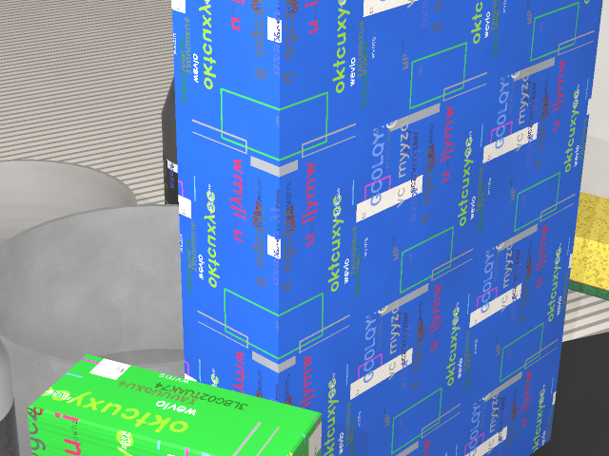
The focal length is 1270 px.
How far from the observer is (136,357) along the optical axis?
733mm

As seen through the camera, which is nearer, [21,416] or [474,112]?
[474,112]

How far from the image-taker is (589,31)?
0.565 metres

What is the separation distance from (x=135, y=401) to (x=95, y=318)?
303 millimetres

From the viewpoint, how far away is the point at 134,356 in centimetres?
73.3

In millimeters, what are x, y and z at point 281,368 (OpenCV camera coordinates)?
(-9, 53, 476)

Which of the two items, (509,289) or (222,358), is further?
(509,289)

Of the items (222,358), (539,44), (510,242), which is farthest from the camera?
(510,242)

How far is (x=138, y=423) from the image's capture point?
1.361 ft

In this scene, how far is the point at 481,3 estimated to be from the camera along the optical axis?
49.7cm

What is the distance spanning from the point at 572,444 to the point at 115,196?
13.98 inches

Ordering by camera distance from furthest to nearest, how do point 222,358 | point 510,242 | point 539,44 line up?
point 510,242
point 539,44
point 222,358

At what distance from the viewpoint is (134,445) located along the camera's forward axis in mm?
411

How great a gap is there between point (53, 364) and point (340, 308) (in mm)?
145

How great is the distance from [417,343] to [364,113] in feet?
0.402

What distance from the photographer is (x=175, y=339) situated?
739mm

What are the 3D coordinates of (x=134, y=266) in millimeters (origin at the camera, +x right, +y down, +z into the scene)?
(-96, 22, 718)

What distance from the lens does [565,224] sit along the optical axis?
60.7 cm

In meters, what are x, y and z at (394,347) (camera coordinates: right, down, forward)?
(0.038, 0.050, 0.530)

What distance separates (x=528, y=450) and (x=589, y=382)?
0.086 metres

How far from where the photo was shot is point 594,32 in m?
0.569

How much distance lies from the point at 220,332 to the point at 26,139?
58.9cm

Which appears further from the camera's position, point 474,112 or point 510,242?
point 510,242
